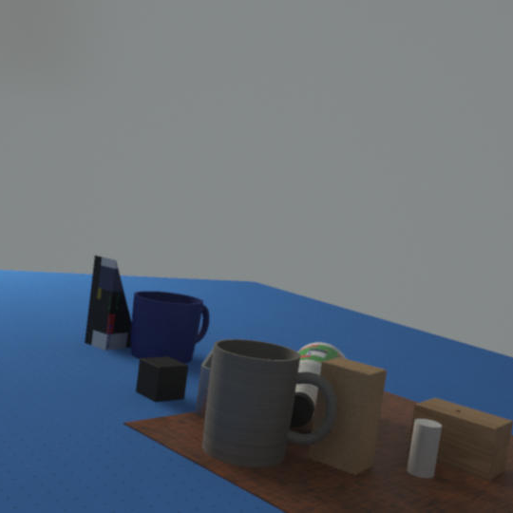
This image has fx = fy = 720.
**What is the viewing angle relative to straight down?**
85 degrees

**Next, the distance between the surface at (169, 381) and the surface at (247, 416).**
18 centimetres

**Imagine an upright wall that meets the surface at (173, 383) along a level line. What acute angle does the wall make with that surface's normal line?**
90 degrees

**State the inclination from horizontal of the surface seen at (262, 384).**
90 degrees

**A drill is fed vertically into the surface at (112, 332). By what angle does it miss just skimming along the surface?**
1 degree

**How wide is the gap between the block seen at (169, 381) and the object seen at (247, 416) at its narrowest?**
11 centimetres

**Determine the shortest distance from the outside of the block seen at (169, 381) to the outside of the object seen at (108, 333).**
17 centimetres

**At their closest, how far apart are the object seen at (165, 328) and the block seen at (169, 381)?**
11 centimetres

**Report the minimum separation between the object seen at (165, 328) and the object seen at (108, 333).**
1 centimetre

